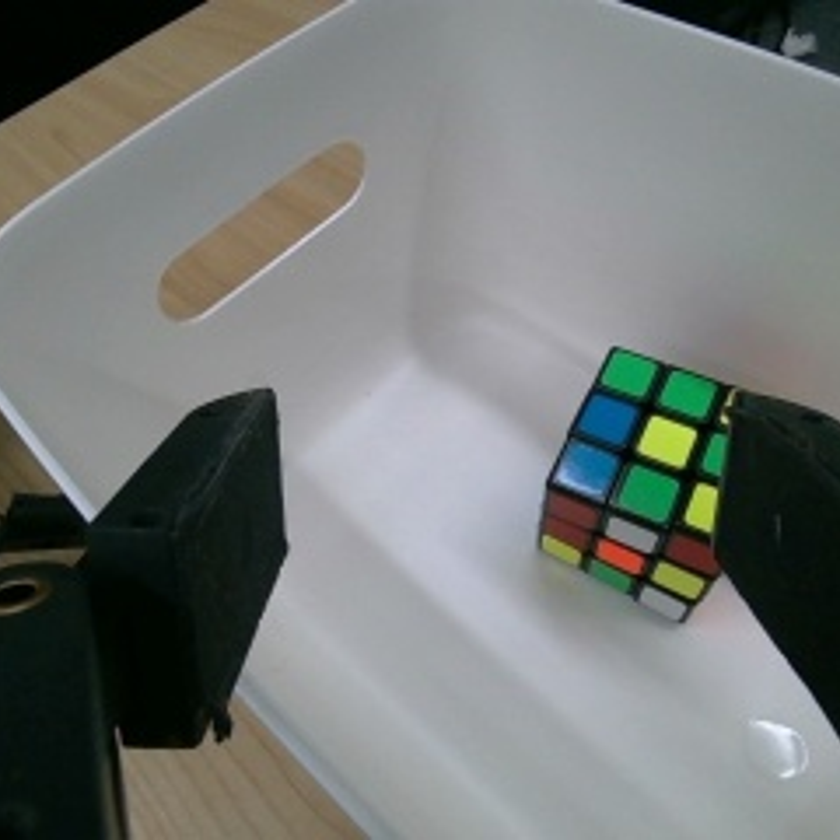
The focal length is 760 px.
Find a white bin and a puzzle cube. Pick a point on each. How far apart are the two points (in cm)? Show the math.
White bin: at (645, 190), depth ≈ 23.7 cm
Puzzle cube: at (628, 512), depth ≈ 21.7 cm
Difference in the image plane ≈ 9.8 cm
Depth difference = 23.7 - 21.7 = 2.0 cm
Distance = √(difference in the image plane² + depth difference²) = √(9.8² + 2.0²) = 10.0 cm
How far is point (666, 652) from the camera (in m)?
0.250
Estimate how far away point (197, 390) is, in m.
0.249
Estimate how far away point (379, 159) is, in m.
0.256
